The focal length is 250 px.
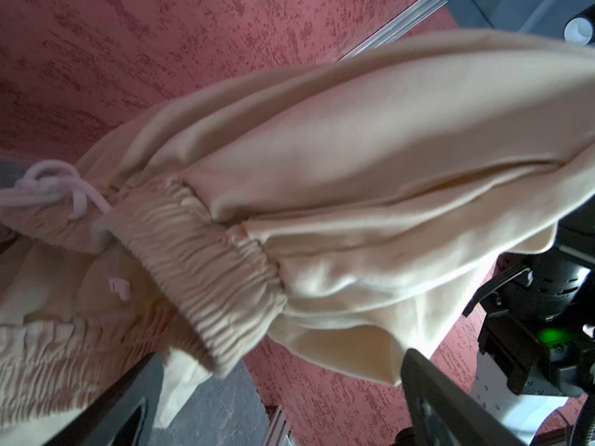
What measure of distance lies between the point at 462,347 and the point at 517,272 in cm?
56.5

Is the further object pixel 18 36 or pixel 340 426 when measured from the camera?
pixel 340 426

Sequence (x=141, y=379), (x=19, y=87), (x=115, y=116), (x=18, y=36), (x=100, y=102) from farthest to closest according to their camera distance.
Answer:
(x=115, y=116)
(x=100, y=102)
(x=19, y=87)
(x=18, y=36)
(x=141, y=379)

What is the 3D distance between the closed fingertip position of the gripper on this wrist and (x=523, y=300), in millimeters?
259

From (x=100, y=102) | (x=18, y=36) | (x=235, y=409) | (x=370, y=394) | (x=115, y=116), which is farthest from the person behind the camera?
(x=370, y=394)

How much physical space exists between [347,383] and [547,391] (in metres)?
0.551

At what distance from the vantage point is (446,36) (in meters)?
0.105

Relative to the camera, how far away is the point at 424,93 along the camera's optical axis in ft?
0.332

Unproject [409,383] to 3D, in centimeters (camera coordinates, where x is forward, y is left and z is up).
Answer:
(9.3, -4.0, -5.4)

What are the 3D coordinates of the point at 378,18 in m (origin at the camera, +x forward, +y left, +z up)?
(0.645, -0.201, 0.483)

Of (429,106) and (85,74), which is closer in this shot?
(429,106)

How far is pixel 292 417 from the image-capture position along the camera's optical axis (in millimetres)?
770

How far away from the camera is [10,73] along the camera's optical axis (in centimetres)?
31.9

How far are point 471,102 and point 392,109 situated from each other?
0.032 metres

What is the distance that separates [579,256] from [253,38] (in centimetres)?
54.3

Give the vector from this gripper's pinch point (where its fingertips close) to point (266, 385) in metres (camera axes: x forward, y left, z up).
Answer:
(0.692, 0.092, -0.428)

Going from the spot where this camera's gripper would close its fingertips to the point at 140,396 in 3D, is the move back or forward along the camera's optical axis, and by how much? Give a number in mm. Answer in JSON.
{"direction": "back", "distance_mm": 17}

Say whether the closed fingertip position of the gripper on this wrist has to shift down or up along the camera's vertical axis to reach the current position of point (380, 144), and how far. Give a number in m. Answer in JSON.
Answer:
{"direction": "up", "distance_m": 0.081}

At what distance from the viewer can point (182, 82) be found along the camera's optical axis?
0.482 metres

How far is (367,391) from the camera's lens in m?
0.718

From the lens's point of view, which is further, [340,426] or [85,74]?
[340,426]

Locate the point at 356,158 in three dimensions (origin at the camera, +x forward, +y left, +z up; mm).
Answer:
(107, -24, 26)

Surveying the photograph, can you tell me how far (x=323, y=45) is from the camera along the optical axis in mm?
619

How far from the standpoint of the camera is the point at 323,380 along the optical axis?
2.445ft

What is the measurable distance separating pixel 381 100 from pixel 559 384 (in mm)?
309

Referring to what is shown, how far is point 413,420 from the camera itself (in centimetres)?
9.1

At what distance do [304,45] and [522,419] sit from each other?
0.693 meters
